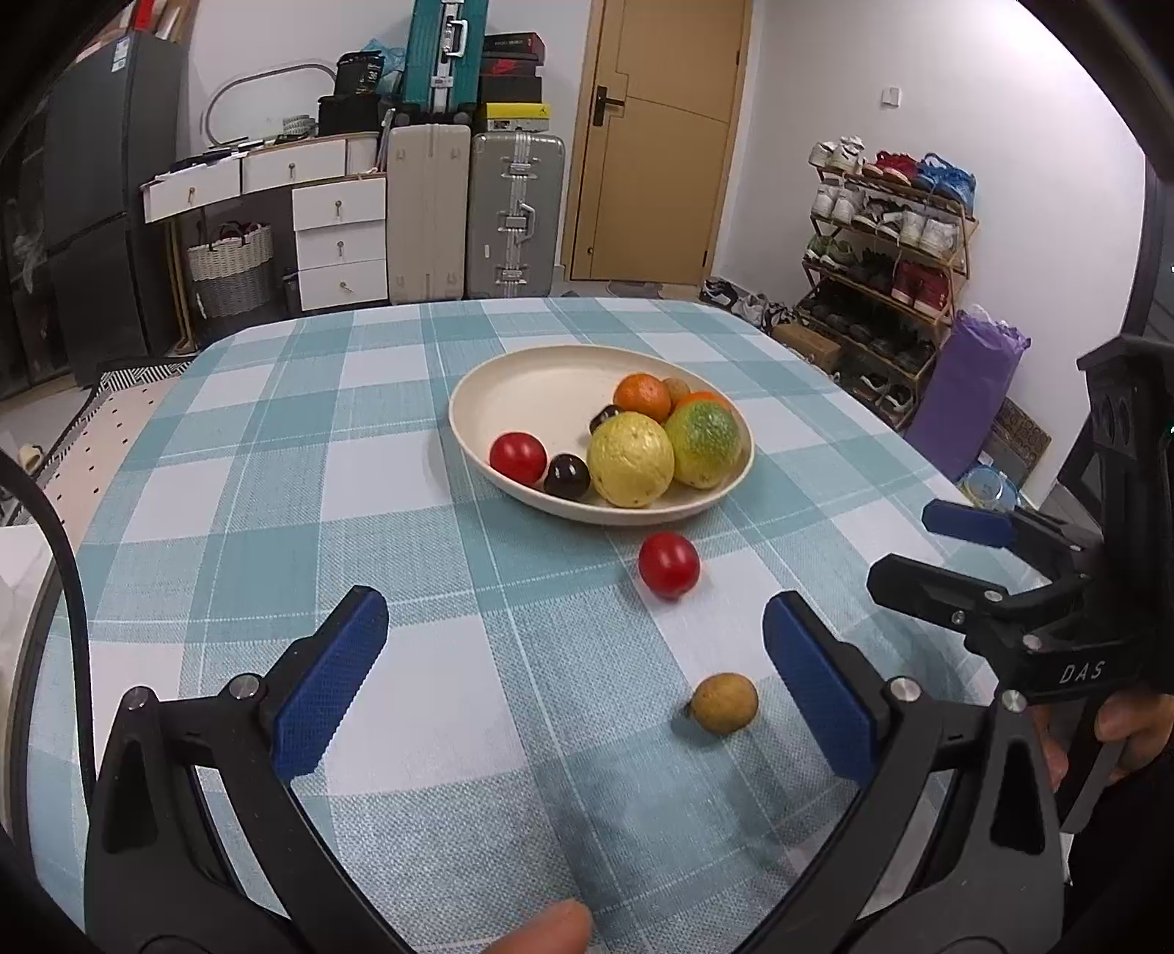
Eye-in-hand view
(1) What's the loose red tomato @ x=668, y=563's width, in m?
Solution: The loose red tomato @ x=668, y=563: about 0.031m.
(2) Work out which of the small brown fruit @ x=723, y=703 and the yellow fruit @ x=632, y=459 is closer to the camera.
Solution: The closer one is the small brown fruit.
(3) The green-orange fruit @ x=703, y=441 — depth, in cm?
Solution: 24.0cm from the camera.
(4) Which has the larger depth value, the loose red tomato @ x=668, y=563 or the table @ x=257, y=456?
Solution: That's the table.
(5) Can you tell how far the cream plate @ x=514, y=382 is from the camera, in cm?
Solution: It's 33.5cm away.
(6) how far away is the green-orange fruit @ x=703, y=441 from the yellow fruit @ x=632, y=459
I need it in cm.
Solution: I get 4.7cm.
